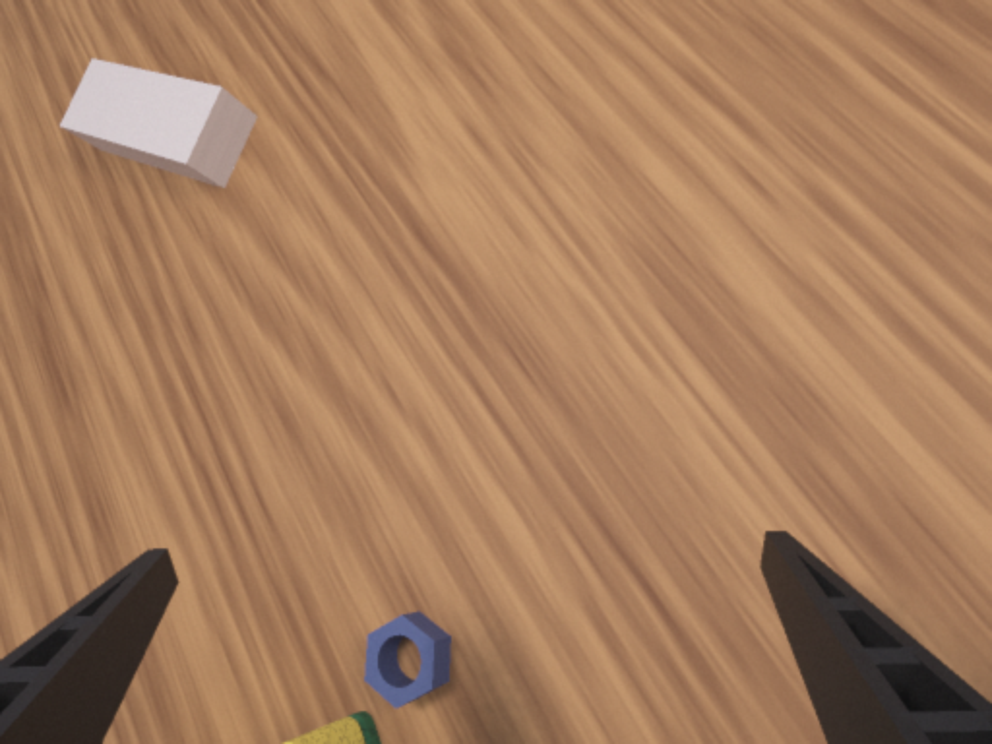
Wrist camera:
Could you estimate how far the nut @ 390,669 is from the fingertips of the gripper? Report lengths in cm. I'd put it at 9.4 cm.
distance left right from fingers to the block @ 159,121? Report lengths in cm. From here, 11.6 cm to the left.
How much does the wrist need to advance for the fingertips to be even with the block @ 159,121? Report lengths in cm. I'd say 17.4 cm.
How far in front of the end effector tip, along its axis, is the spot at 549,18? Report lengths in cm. About 16.0 cm, forward only.
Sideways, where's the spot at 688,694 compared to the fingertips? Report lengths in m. 0.048 m to the right, more or less.
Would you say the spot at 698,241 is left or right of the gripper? I'd say right.
